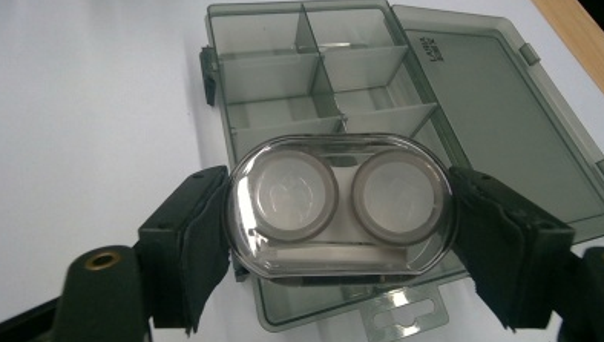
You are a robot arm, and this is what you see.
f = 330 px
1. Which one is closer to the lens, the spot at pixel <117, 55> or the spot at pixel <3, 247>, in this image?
the spot at pixel <3, 247>
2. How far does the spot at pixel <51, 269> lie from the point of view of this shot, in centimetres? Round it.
~18 centimeters
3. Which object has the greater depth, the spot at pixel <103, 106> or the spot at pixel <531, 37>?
the spot at pixel <531, 37>
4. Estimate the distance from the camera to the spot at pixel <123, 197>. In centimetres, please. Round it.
~20 centimeters
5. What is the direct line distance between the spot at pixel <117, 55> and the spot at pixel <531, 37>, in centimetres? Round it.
~36 centimeters
